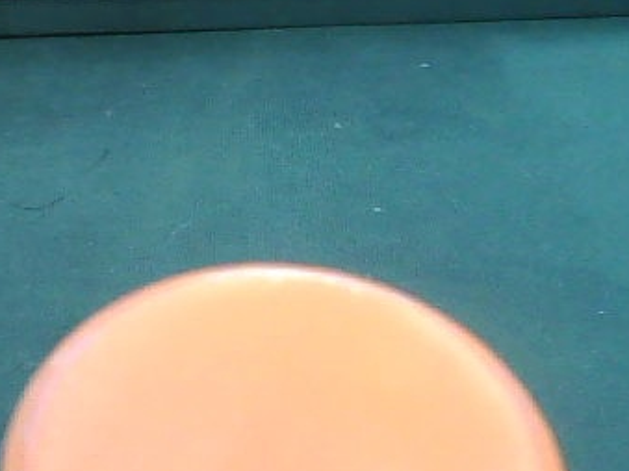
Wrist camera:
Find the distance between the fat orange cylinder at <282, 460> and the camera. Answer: approximately 7.8 cm
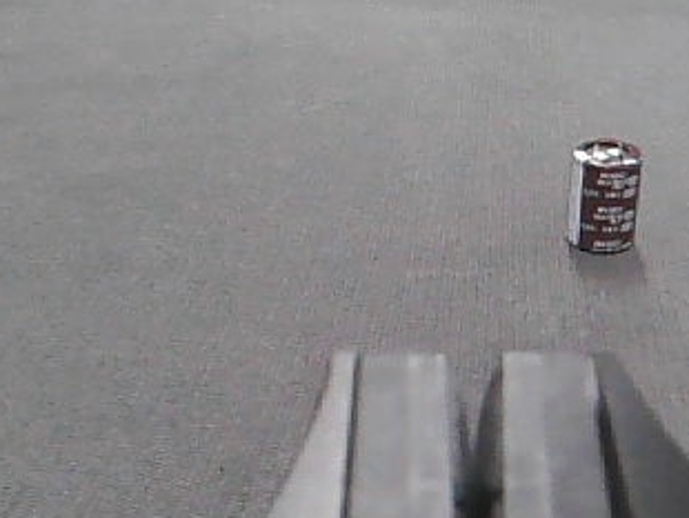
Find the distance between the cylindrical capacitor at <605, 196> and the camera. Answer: approximately 44.7 cm
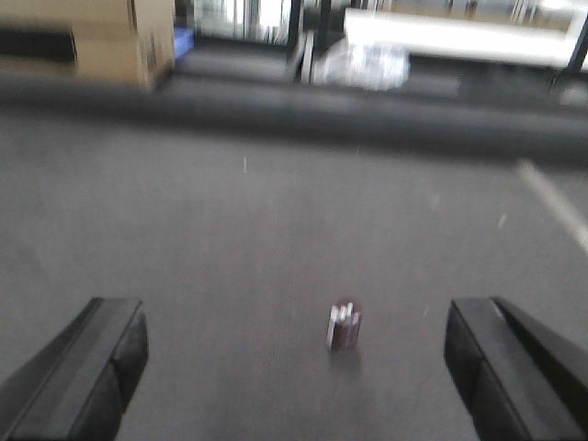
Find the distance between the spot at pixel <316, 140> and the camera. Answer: approximately 84.1 cm
